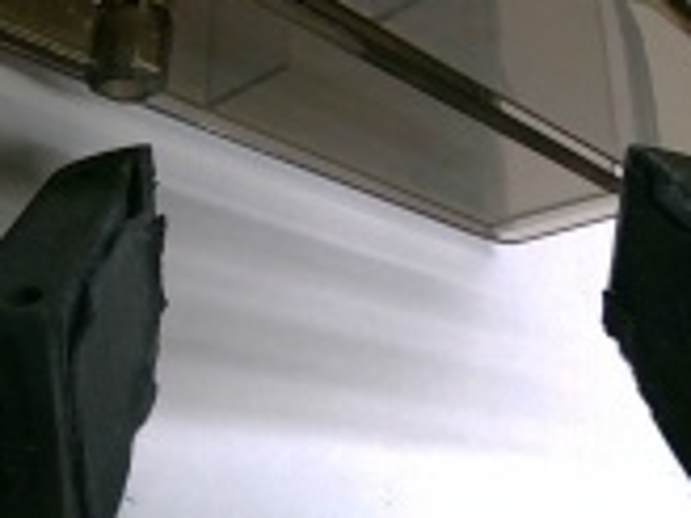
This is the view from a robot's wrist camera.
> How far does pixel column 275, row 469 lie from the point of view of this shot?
0.139 metres.
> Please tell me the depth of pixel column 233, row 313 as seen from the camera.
0.138 metres.
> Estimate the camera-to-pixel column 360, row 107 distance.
0.135 metres.
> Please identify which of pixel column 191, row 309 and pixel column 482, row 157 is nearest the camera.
Pixel column 191, row 309.
